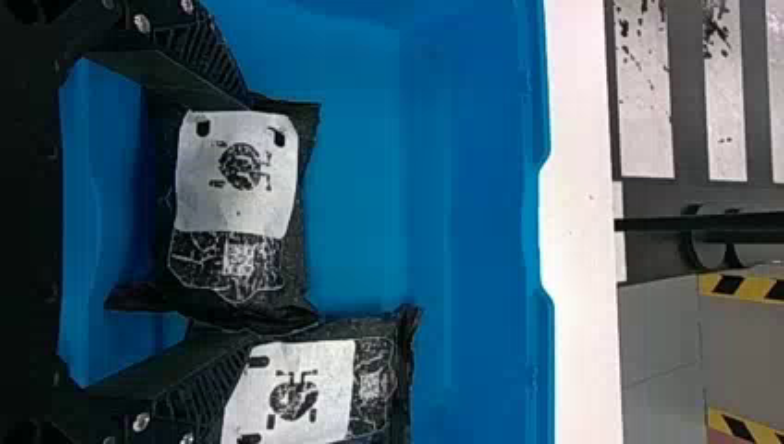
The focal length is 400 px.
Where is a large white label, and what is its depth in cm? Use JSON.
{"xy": [237, 152], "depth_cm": 18.7}
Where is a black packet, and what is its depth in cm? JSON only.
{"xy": [230, 280], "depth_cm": 17.6}
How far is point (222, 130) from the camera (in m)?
0.19
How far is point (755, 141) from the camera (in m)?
2.21
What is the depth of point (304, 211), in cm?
24.2
